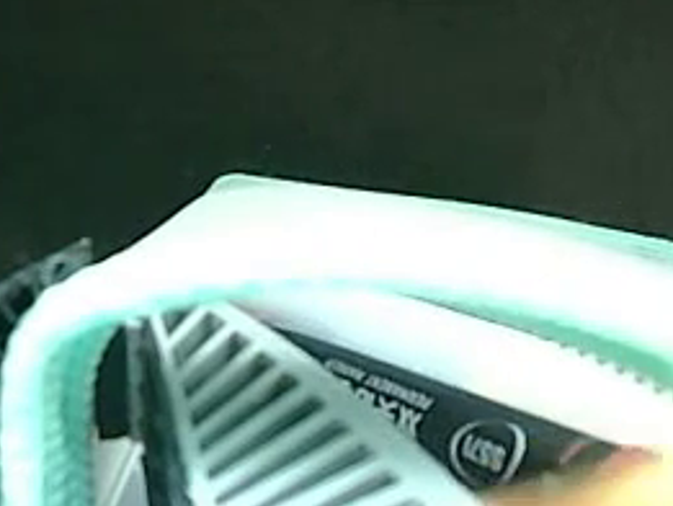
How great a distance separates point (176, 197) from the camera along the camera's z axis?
25.5cm

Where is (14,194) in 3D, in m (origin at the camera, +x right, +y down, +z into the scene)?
(-0.070, -0.012, 0.247)

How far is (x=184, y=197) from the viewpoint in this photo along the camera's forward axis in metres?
0.26

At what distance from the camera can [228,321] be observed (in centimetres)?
11.6

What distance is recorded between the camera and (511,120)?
27.3cm

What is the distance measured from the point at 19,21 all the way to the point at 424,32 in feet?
0.31

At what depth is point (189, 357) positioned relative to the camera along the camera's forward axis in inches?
4.39

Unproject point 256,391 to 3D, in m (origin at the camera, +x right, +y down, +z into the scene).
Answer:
(-0.007, 0.012, 0.108)

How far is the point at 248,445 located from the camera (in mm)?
103

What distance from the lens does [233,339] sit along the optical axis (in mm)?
114

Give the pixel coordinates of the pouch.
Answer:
(493,272)

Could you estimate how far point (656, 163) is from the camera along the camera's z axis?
280 millimetres
